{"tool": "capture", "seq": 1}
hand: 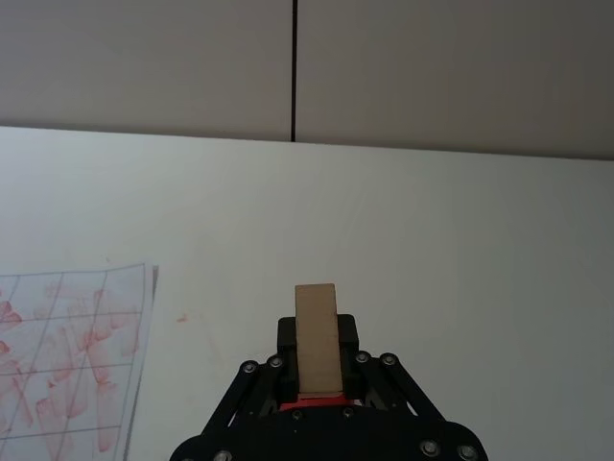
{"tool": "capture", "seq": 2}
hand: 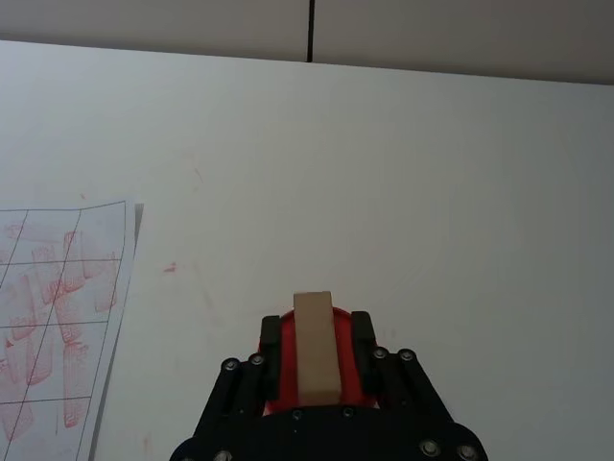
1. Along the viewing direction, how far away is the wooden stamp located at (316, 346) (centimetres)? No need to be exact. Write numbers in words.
fifteen centimetres
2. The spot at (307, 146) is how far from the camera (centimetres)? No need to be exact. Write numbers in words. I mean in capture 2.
twenty-nine centimetres
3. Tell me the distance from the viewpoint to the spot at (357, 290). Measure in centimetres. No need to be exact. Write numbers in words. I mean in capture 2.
twenty-four centimetres
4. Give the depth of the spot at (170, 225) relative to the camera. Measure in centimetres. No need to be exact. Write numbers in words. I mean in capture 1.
thirty-two centimetres
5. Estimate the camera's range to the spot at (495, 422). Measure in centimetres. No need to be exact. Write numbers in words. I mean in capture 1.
twenty-six centimetres
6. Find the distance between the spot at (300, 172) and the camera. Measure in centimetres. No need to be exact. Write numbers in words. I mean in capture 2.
twenty-eight centimetres
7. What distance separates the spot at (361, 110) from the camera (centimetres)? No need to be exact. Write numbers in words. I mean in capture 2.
thirty-one centimetres
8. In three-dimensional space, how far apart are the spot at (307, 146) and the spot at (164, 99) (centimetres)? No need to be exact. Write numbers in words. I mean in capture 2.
twelve centimetres
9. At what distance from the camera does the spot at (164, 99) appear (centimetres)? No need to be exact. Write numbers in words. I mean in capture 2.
thirty centimetres
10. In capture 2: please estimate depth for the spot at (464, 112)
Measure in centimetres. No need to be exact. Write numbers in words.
thirty-two centimetres
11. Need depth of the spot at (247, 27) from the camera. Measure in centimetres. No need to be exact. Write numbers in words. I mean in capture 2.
thirty-three centimetres
